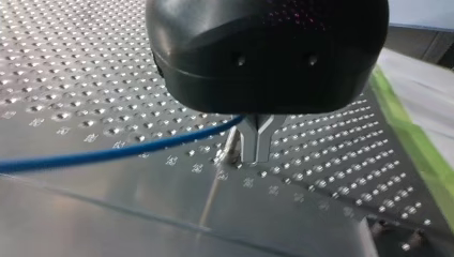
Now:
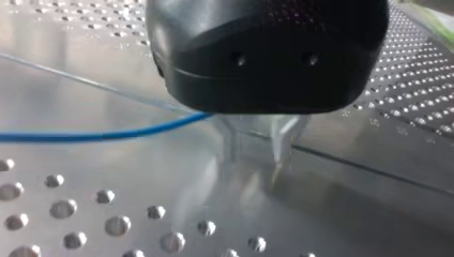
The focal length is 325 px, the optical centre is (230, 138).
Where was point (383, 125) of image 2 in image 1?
[282, 193]
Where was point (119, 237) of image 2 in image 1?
out of view
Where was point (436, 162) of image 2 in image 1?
[321, 231]
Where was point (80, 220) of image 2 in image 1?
out of view
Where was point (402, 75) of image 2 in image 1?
[317, 130]
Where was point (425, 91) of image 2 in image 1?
[336, 148]
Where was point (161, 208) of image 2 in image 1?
out of view
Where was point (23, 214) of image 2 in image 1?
out of view
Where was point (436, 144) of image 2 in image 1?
[328, 210]
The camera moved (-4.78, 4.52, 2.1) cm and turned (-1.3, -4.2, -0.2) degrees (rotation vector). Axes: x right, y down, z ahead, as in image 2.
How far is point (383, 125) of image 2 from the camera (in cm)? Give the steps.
In image 1: (282, 193)
Lens distortion: small
Corrected for the turn = (282, 193) rotated by (1.3, 4.2, 0.2) degrees = (306, 186)
Shift in x = 306 - 383 = -77 px
Pixels from centre = 306 - 230 = 76 px
Depth = (focal length * move right - pixels from centre * move ahead) / shift = (325 * (-4.78) - 76 * 2.1) / (-77) = (-1553.5 - 159.6) / (-77) = -1713.1 / (-77) = 22.2 cm
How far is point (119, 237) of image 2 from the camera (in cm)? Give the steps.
In image 1: out of view, so can't triangulate
Depth: about 11.1 cm
